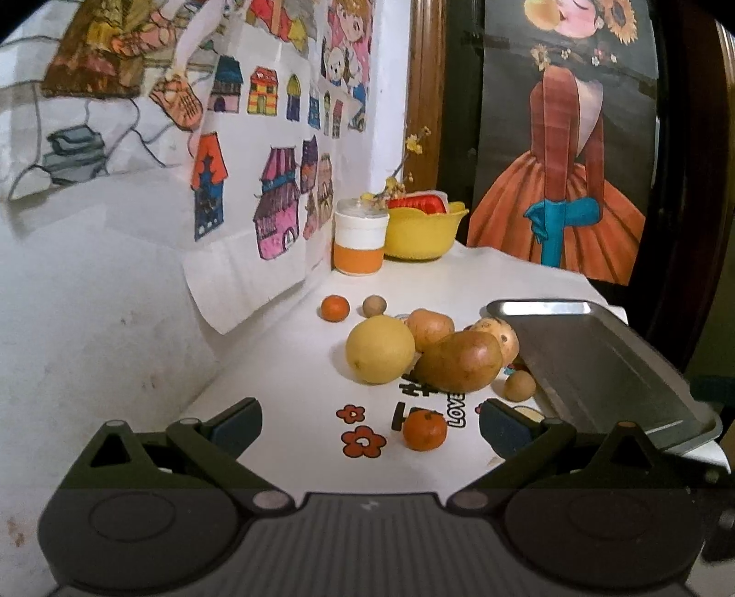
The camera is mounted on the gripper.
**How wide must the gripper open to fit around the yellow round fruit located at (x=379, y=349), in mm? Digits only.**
56

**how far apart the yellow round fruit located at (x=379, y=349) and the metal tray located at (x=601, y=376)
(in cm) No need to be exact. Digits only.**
25

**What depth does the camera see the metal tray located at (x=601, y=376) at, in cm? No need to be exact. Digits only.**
30

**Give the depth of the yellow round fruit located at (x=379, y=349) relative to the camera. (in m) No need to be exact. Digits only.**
0.26

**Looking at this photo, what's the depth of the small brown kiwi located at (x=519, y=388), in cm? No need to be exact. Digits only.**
26

